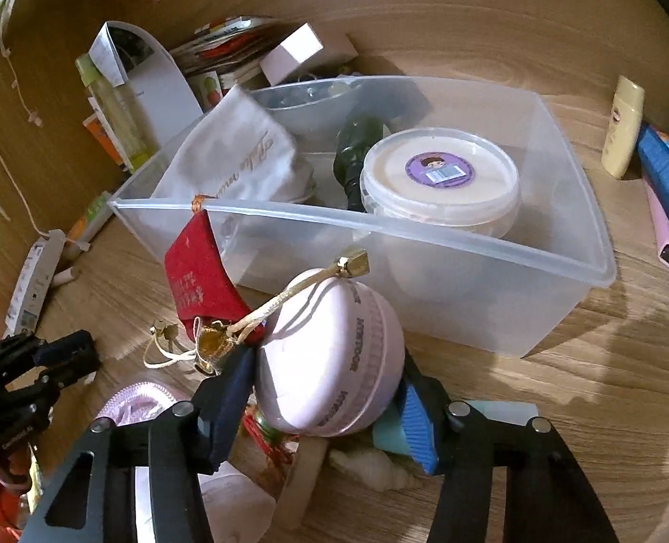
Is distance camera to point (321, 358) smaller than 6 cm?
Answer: nope
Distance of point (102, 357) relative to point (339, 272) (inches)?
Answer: ~8.2 in
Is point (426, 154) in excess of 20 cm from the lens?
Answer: nope
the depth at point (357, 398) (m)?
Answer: ~0.082 m
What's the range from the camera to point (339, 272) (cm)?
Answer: ~9.6 cm
